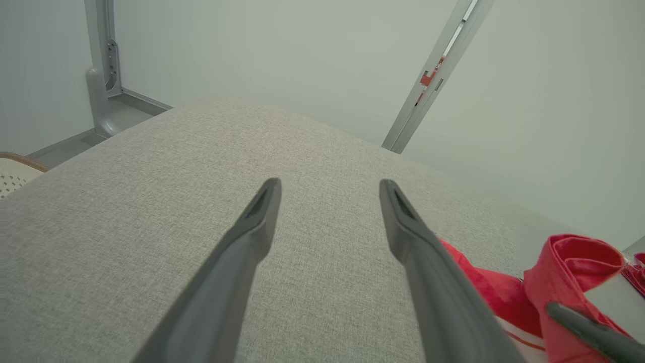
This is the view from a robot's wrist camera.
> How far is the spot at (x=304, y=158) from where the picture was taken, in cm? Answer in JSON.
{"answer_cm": 35.6}
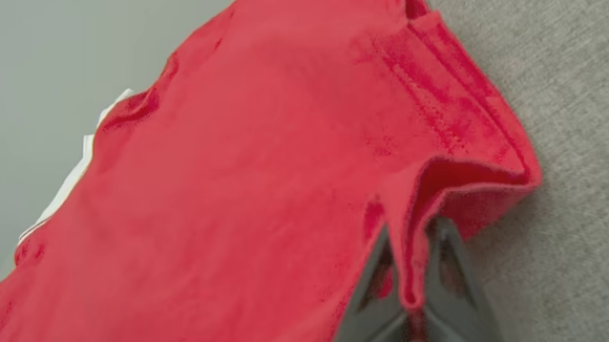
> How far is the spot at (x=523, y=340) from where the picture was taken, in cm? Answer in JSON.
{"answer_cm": 11.6}
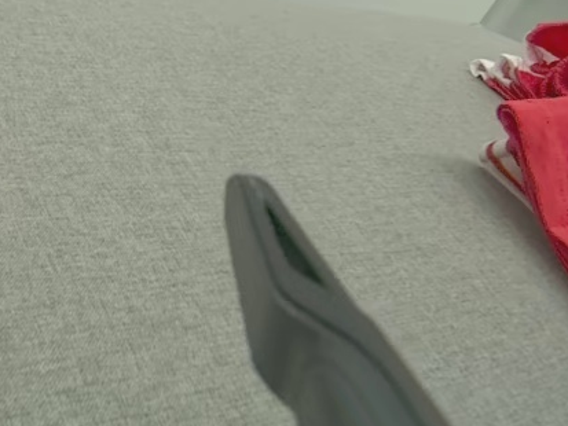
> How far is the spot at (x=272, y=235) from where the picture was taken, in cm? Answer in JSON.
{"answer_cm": 9.4}
